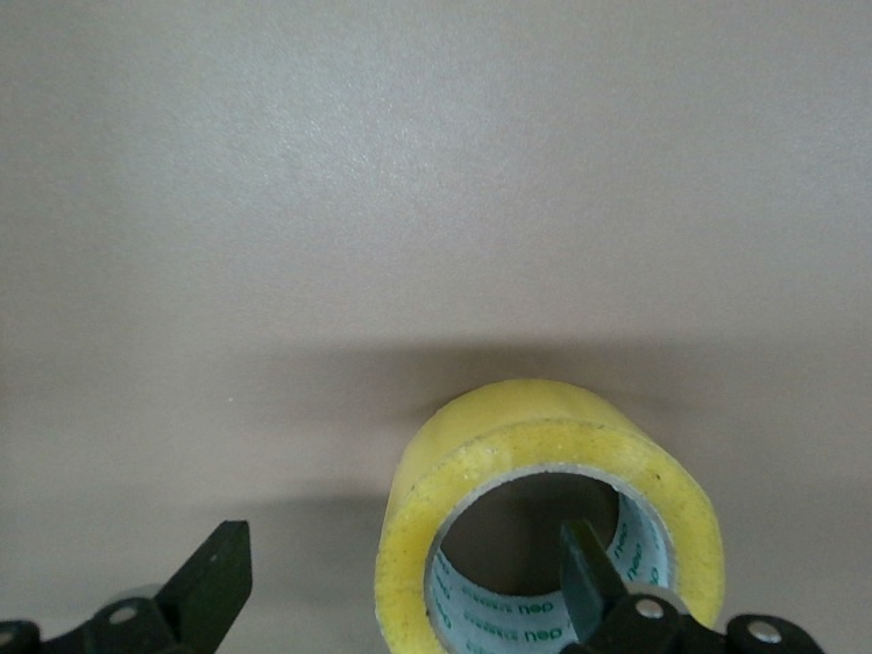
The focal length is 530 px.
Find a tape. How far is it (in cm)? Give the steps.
Location: (522, 455)
Endpoints: (386, 517), (714, 517)
Span in pixels = 714 − 386 = 328 px
Physical span ≈ 9.3 cm
Distance from the camera = focal length × physical span / span in pixels = 530 × 9.3 / 328 = 15.0 cm
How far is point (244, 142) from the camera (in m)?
0.181
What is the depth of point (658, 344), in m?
0.194
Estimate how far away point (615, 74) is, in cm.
18.0
